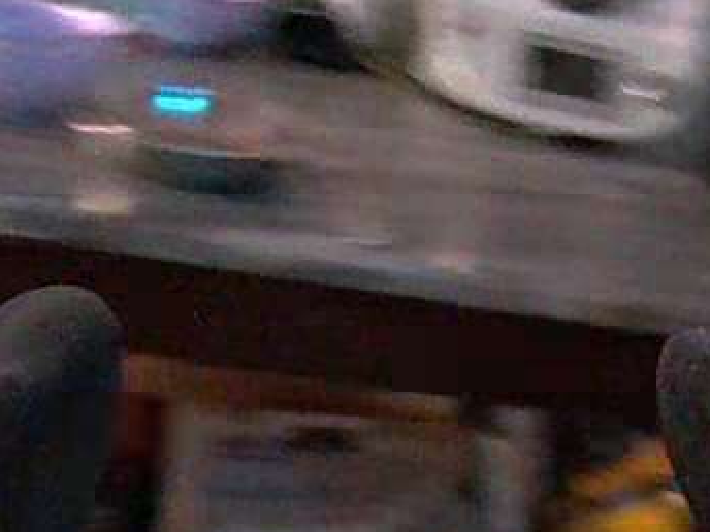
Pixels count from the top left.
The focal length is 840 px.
Question: closer to camera: the spot at pixel (69, 419) or the spot at pixel (417, 54)?
A) the spot at pixel (69, 419) B) the spot at pixel (417, 54)
Answer: A) the spot at pixel (69, 419)

Question: Is the spot at pixel (11, 363) at a shallower depth than the spot at pixel (465, 322)?
A) Yes B) No
Answer: A) Yes

Question: Compute the norm of the vector from the spot at pixel (11, 363) to the spot at pixel (552, 83).
A) 465 millimetres B) 1350 millimetres C) 273 millimetres D) 792 millimetres
Answer: D) 792 millimetres

Question: What is the distance between the camera and the spot at pixel (690, 374)?
A) 53 millimetres B) 96 millimetres
Answer: B) 96 millimetres

Question: What's the camera's distance to the spot at pixel (552, 83)?
A) 3524 millimetres B) 1694 millimetres C) 815 millimetres D) 392 millimetres
Answer: C) 815 millimetres

Question: What's the depth of the spot at pixel (593, 330) in this frame?
A) 886 millimetres B) 232 millimetres C) 454 millimetres
Answer: C) 454 millimetres

Question: The spot at pixel (417, 54) is how far from the spot at pixel (593, 330)?
A) 265 millimetres B) 563 millimetres C) 1194 millimetres
Answer: B) 563 millimetres

